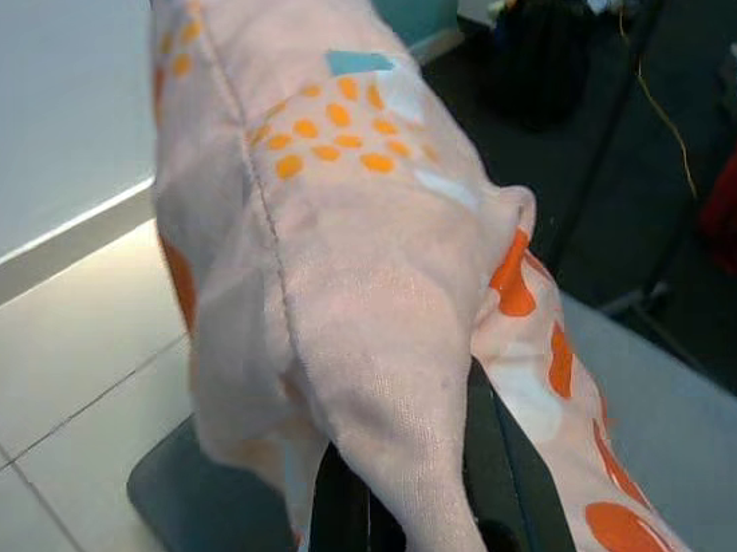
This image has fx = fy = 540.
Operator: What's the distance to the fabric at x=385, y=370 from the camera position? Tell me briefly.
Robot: In this image, the depth of the fabric at x=385, y=370 is roughly 68 mm.
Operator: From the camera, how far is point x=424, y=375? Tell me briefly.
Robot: In camera coordinates, point x=424, y=375 has a depth of 69 mm.
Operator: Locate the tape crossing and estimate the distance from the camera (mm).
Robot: I can't see the tape crossing here.
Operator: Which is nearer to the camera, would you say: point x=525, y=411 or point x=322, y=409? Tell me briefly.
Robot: Between point x=525, y=411 and point x=322, y=409, the one more in the foreground is point x=322, y=409.
